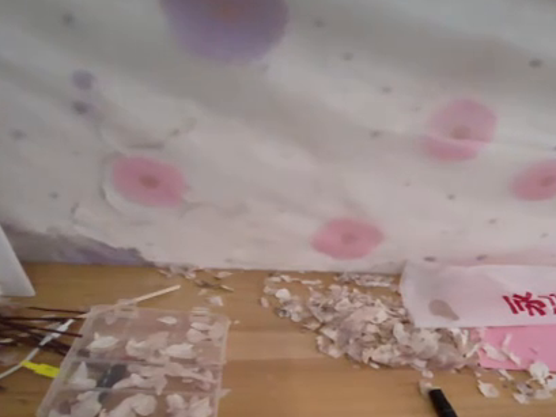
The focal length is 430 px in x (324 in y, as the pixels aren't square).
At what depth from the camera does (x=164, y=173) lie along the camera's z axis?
0.511 metres

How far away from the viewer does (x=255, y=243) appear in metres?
0.577

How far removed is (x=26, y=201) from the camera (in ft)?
1.753

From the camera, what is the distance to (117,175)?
0.512m

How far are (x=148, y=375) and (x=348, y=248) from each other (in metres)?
0.330

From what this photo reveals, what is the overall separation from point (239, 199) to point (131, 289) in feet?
0.710

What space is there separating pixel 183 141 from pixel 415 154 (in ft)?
0.787

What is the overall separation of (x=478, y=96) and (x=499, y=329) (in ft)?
1.216

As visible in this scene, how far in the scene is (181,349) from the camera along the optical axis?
45.0 cm

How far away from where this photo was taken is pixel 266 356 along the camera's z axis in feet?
1.475

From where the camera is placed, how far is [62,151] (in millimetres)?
497

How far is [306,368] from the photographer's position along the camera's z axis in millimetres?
435

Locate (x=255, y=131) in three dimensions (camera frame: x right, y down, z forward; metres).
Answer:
(-0.017, -0.092, 0.479)

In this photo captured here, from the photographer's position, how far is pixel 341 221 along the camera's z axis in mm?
560

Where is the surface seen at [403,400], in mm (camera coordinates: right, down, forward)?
(133, 267, 394)

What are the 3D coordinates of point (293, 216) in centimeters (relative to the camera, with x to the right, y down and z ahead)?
(2.1, 1.7, 55.1)
